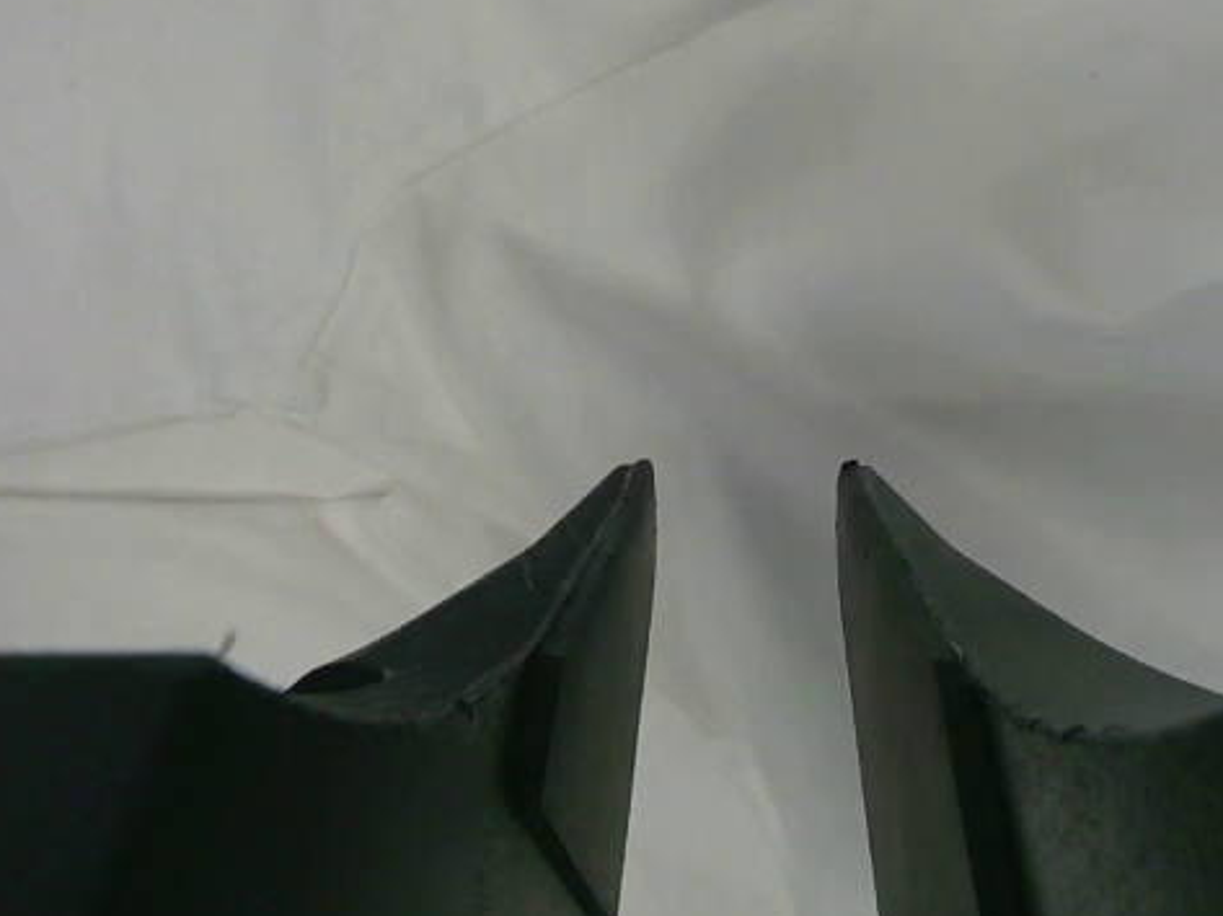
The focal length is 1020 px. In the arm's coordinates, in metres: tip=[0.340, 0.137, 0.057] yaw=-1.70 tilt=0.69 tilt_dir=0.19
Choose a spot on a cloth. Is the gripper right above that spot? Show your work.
Cloth: pixel (810, 120)
Where the gripper would land: (804, 409)
Offset right in the picture ~ 0.001 m
Offset up in the picture ~ 0.053 m
Picture right, in the arm's axes = (cos(yaw), sin(yaw)) = (cos(-1.70), sin(-1.70)) = (-0.129, -0.992)
Picture up, in the arm's axes = (-sin(yaw), cos(yaw)) = (0.992, -0.129)
Move = offset right * picture right + offset up * picture up = 0.001 * (-0.129, -0.992) + 0.053 * (0.992, -0.129) = (0.052, -0.008) m
Goal = tip + move = (0.340, 0.137) + (0.052, -0.008) = (0.392, 0.129) m
Length of the move = sqrt(0.052**2 + (-0.008)**2) = 0.053 m
Lined up (within 0.02 m)? 0.053 >= 0.02, so no
